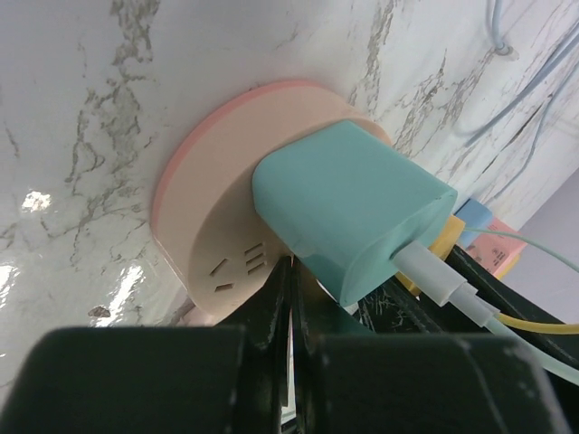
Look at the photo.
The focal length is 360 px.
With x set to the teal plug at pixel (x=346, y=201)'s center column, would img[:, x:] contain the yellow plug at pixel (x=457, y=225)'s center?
yes
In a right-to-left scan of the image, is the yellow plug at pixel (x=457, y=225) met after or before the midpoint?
before
